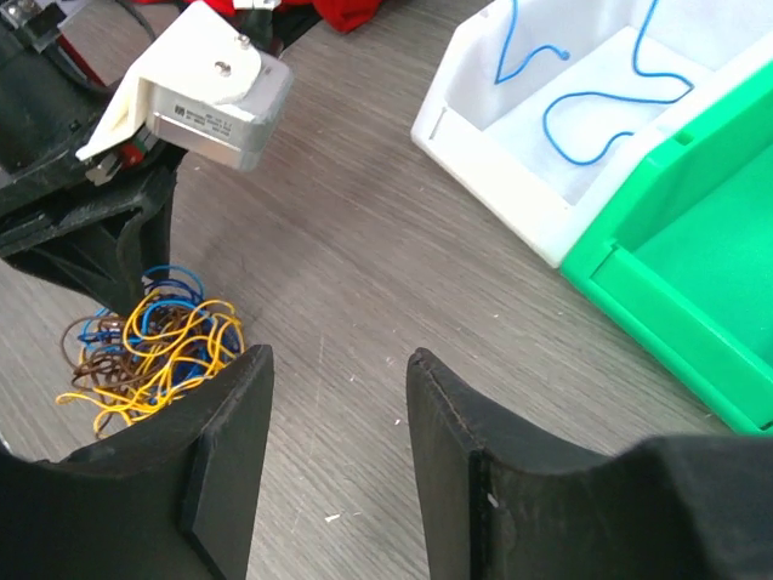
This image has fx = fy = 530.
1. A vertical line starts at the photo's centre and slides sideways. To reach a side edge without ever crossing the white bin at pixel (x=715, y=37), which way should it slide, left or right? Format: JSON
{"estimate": "left"}
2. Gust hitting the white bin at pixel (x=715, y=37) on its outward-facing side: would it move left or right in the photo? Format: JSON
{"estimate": "left"}
